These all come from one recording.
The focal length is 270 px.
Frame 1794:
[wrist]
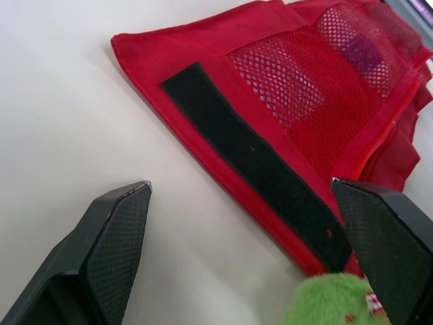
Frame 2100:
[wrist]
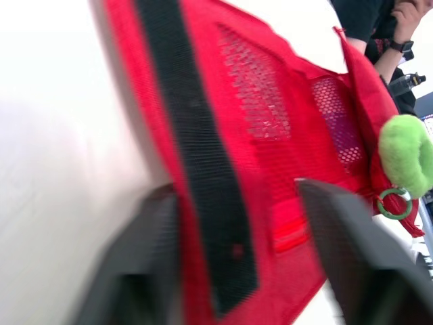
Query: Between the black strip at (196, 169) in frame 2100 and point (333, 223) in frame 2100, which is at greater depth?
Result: the black strip at (196, 169) in frame 2100
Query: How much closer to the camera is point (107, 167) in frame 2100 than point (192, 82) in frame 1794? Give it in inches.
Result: 1.6 inches
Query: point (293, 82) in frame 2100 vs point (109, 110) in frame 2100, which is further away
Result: point (293, 82) in frame 2100
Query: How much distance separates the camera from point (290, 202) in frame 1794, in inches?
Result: approximately 4.8 inches
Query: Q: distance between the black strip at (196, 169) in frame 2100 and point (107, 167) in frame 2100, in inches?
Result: approximately 1.2 inches
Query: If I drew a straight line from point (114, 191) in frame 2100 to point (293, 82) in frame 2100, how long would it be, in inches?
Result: approximately 5.5 inches
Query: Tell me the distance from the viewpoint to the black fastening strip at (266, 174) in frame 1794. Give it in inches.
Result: approximately 4.9 inches
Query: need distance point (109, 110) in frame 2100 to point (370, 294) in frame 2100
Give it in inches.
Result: approximately 3.8 inches
